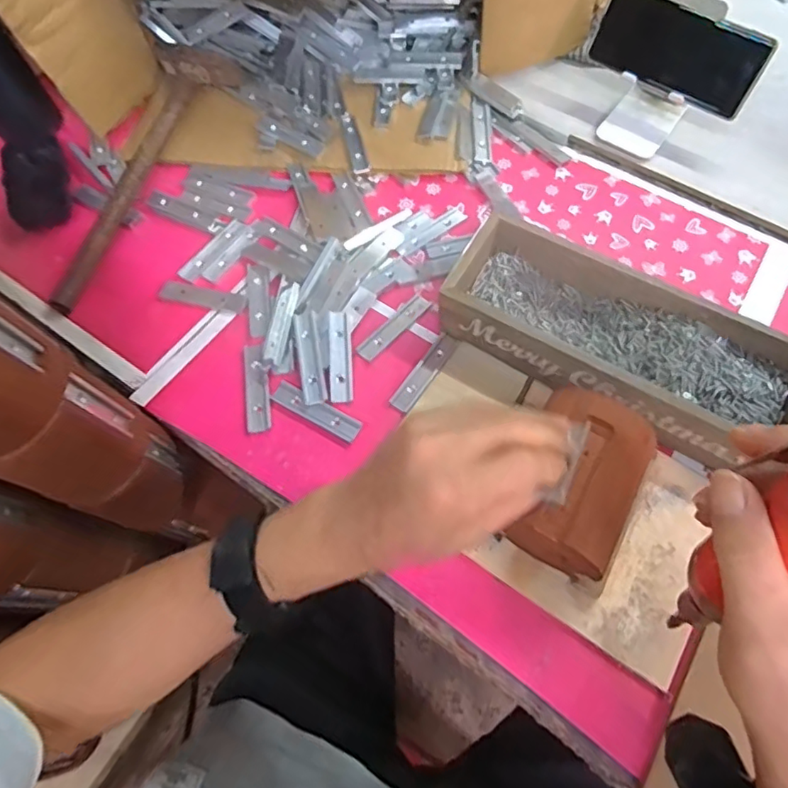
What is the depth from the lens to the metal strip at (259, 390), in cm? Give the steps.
Opposite edges: (254, 345), (258, 434)
True span across the view ≈ 7.4 cm
Apparent span = √((258 - 254)² + (434 - 345)²) = 89 px
Focal length ≈ 560 px
Depth = focal length × true span / apparent span = 560 × 7.4 / 89 = 46.6 cm
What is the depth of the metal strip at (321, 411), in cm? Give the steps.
Opposite edges: (274, 389), (357, 434)
True span across the view ≈ 7.7 cm
Apparent span = √((357 - 274)² + (434 - 389)²) = 94 px
Depth = focal length × true span / apparent span = 560 × 7.7 / 94 = 45.9 cm
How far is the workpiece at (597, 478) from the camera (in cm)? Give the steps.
Opposite edges: (615, 400), (547, 565)
True span across the view ≈ 12.2 cm
Apparent span = √((615 - 547)² + (565 - 400)²) = 178 px
Depth = focal length × true span / apparent span = 560 × 12.2 / 178 = 38.4 cm
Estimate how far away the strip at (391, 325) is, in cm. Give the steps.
Opposite edges: (361, 358), (425, 298)
True span across the view ≈ 7.7 cm
Apparent span = √((425 - 361)² + (358 - 298)²) = 88 px
Depth = focal length × true span / apparent span = 560 × 7.7 / 88 = 49.0 cm
